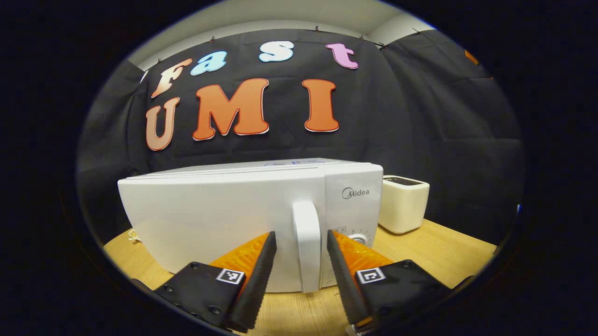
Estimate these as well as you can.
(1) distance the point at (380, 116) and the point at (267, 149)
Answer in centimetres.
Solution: 60.7 cm
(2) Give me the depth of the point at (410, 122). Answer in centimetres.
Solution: 67.0 cm
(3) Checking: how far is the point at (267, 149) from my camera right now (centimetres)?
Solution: 61.0 cm
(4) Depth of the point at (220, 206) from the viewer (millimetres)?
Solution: 123 mm
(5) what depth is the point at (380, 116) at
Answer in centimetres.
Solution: 66.4 cm
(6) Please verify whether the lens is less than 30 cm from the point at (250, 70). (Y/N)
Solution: N
